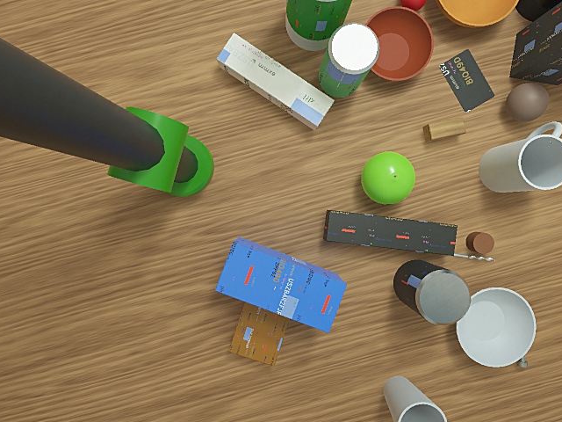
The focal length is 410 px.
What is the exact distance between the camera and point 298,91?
0.607 metres

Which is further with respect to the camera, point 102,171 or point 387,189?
point 102,171

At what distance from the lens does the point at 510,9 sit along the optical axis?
1.984 ft

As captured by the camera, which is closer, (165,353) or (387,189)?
(387,189)

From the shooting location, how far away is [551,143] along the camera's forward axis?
1.857ft

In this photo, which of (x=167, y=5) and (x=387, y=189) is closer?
(x=387, y=189)

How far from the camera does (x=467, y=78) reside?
65.0 centimetres

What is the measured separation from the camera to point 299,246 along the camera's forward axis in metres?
0.648

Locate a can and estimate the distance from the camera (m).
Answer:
(432, 292), 0.542 m

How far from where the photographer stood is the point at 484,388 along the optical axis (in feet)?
2.152

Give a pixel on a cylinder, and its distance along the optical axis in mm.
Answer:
(479, 243), 628 mm

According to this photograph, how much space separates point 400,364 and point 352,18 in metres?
0.549

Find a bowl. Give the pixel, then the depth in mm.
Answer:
(400, 43), 644 mm

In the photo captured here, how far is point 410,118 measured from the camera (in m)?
0.649

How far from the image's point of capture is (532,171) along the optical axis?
2.059 ft

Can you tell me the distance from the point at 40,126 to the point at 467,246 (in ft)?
1.979

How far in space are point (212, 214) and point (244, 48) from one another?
25.2cm

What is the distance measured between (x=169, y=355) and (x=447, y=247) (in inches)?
18.03

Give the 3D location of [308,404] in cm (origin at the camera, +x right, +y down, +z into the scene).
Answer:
(4.3, 30.5, 65.1)

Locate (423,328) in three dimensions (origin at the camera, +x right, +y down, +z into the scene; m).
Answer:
(0.225, 0.185, 0.653)
